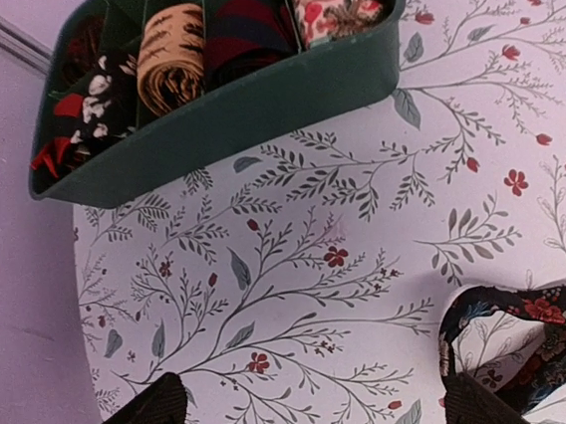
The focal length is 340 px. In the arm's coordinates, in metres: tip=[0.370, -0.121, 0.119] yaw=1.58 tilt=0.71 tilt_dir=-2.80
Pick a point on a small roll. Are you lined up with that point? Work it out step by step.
Small roll: at (170, 56)
Spot straight below the gripper: (366, 344)
Error right in the picture ≈ -0.100 m
Error up in the picture ≈ 0.173 m
Picture right, in the arm's axes = (cos(yaw), sin(yaw)) = (cos(1.58), sin(1.58)) = (-0.009, 1.000)
Picture up, in the arm's axes = (-sin(yaw), cos(yaw)) = (-1.000, -0.009)
Move = error right · picture right + error up · picture up = -0.100 · (-0.009, 1.000) + 0.173 · (-1.000, -0.009) = (-0.172, -0.102) m
New position = tip + move = (0.370, -0.121) + (-0.172, -0.102) = (0.198, -0.223) m
Length of the move = √((-0.172)² + (-0.102)²) = 0.200 m
Lined up (within 0.02 m)? 0.200 ≥ 0.02, so no
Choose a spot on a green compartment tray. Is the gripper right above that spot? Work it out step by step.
Green compartment tray: at (332, 79)
Spot straight below the gripper: (366, 344)
Error right in the picture ≈ -0.006 m
Error up in the picture ≈ 0.149 m
Picture right, in the arm's axes = (cos(yaw), sin(yaw)) = (cos(1.58), sin(1.58)) = (-0.009, 1.000)
Picture up, in the arm's axes = (-sin(yaw), cos(yaw)) = (-1.000, -0.009)
Move = error right · picture right + error up · picture up = -0.006 · (-0.009, 1.000) + 0.149 · (-1.000, -0.009) = (-0.149, -0.007) m
New position = tip + move = (0.370, -0.121) + (-0.149, -0.007) = (0.221, -0.128) m
Length of the move = √((-0.149)² + (-0.007)²) = 0.149 m
Lined up (within 0.02 m)? 0.149 ≥ 0.02, so no
